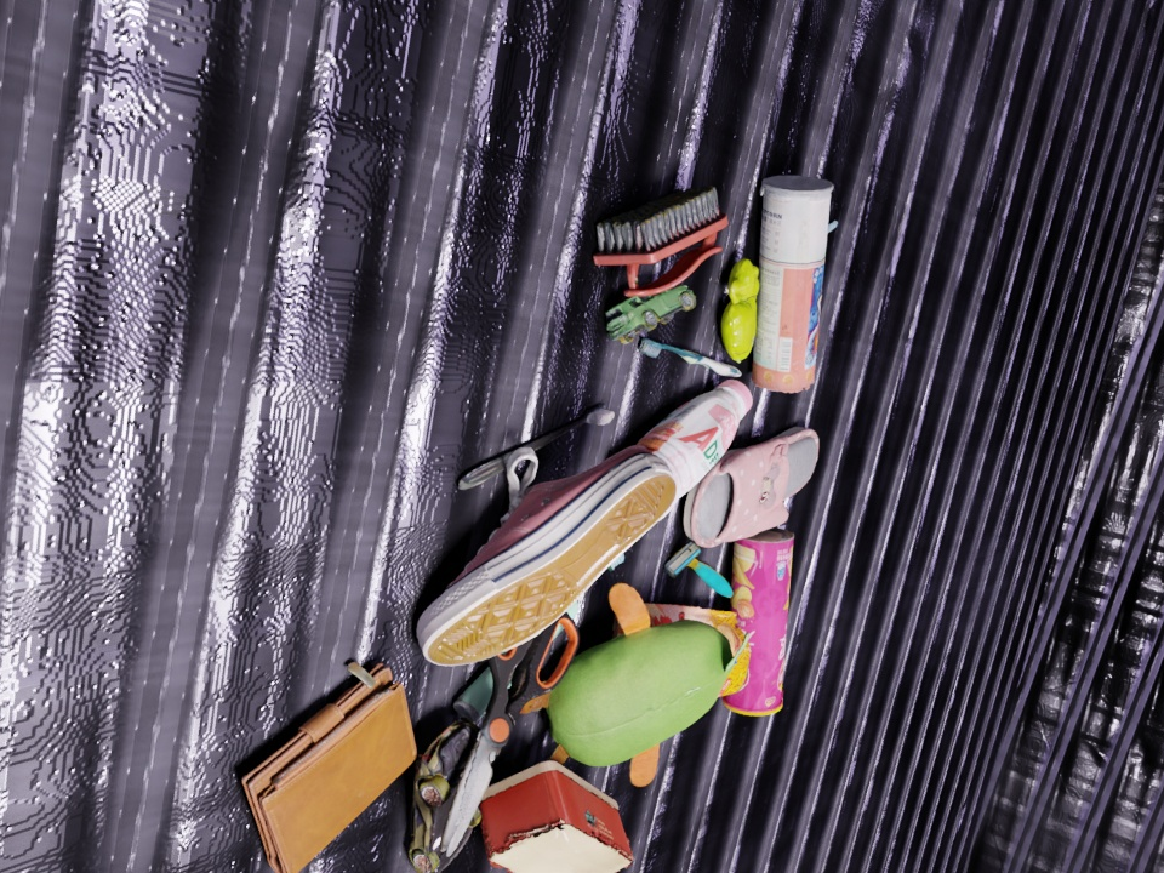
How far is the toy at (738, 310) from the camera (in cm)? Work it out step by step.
Edges: (744, 258), (736, 362)
Physical size across the view ≈ 10.5 cm
Apparent size = √((744 - 736)² + (362 - 258)²) = 104 px
Focal length ≈ 1110 px
Distance from the camera = focal length × physical size / apparent size = 1110 × 10.5 / 104 = 112.1 cm
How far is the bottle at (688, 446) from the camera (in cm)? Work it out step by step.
Edges: (662, 461), (750, 390)
Physical size across the view ≈ 11.0 cm
Apparent size = √((750 - 662)² + (461 - 390)²) = 113 px
Distance from the camera = focal length × physical size / apparent size = 1110 × 11.0 / 113 = 108.1 cm
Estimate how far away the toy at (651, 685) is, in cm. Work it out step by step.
Edges: (698, 607), (583, 764)
Physical size across the view ≈ 18.5 cm
Apparent size = √((698 - 583)² + (764 - 607)²) = 195 px
Distance from the camera = focal length × physical size / apparent size = 1110 × 18.5 / 195 = 105.3 cm
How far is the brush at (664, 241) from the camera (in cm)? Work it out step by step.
Edges: (597, 265), (727, 216)
Physical size across the view ≈ 11.9 cm
Apparent size = √((727 - 597)² + (265 - 216)²) = 139 px
Distance from the camera = focal length × physical size / apparent size = 1110 × 11.9 / 139 = 95.0 cm
